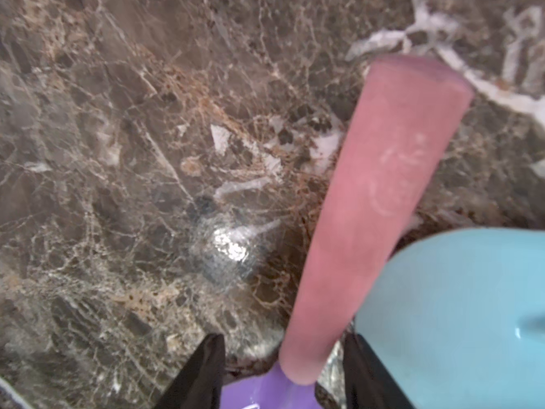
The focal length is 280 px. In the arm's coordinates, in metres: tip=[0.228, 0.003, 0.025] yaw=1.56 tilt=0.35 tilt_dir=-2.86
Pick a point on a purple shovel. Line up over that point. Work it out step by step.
Purple shovel: at (375, 186)
Where the gripper would land: (283, 344)
Gap right in the picture ≈ 0.024 m
Gap up in the picture ≈ 0.054 m
Picture right, in the arm's axes = (cos(yaw), sin(yaw)) = (cos(1.56), sin(1.56)) = (0.011, 1.000)
Picture up, in the arm's axes = (-sin(yaw), cos(yaw)) = (-1.000, 0.011)
Move = gap right × picture right + gap up × picture up = 0.024 × (0.011, 1.000) + 0.054 × (-1.000, 0.011) = (-0.054, 0.025) m
New position = tip + move = (0.228, 0.003) + (-0.054, 0.025) = (0.174, 0.028) m
Length of the move = √((-0.054)² + 0.025²) = 0.060 m
Already lined up (within 0.02 m)? 0.060 ≥ 0.02, so no
